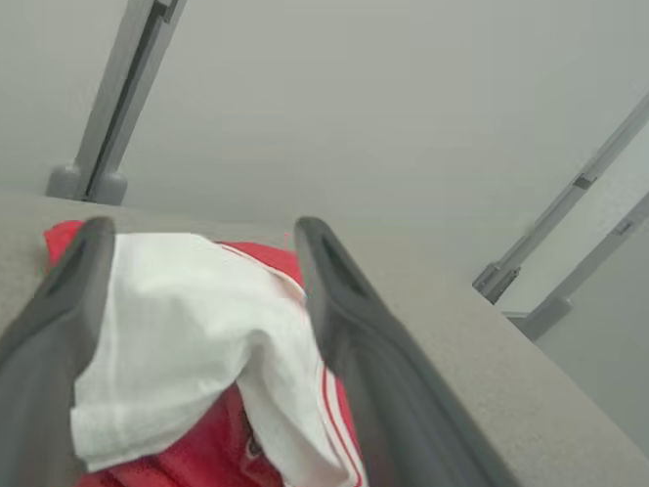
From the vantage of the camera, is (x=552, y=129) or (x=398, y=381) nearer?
(x=398, y=381)

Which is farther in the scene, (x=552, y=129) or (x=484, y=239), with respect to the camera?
(x=484, y=239)

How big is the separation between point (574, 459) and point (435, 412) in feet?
1.46

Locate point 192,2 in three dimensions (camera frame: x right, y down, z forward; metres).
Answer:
(-0.156, -0.291, 0.546)

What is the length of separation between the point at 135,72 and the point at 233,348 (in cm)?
50.3

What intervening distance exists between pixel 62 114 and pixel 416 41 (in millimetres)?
507

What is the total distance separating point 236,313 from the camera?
187 millimetres

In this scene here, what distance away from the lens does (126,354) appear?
180 mm

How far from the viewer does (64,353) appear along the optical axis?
0.07m

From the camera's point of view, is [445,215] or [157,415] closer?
[157,415]

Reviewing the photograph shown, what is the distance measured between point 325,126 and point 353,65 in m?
0.10

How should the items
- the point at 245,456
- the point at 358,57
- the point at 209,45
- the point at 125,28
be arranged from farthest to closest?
1. the point at 358,57
2. the point at 209,45
3. the point at 125,28
4. the point at 245,456

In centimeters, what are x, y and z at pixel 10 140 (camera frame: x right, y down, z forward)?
(-38.8, -12.6, 53.1)

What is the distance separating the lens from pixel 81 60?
20.46 inches

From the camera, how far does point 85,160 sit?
1.974 feet

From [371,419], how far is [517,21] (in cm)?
83.1

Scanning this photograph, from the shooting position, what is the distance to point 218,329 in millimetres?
179

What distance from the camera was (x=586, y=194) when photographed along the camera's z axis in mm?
1140

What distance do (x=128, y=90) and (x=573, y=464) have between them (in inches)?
23.13

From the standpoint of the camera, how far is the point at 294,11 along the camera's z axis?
61.3 cm

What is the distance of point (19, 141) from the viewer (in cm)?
53.7

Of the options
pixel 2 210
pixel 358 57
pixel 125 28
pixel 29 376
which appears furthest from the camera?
pixel 358 57

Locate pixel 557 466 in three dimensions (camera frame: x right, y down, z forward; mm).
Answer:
(172, 168, 421)
